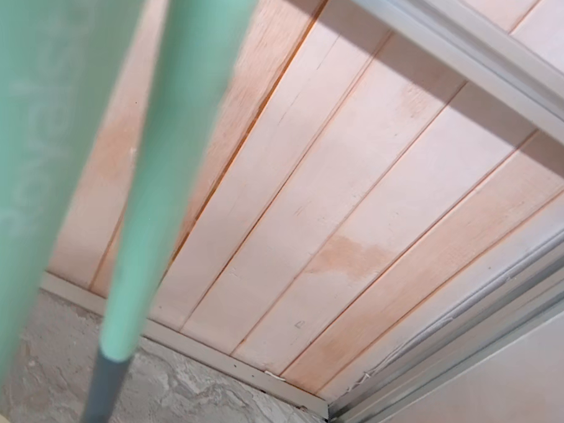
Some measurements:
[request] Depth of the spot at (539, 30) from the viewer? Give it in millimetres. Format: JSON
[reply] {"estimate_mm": 296}
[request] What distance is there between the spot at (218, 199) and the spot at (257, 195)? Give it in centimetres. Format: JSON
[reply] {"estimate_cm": 3.6}
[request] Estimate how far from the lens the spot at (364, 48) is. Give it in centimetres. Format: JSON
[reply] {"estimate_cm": 31.2}
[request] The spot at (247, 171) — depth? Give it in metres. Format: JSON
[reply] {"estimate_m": 0.362}
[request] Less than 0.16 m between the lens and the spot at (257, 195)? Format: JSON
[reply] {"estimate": false}
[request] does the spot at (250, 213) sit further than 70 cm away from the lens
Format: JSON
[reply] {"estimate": false}
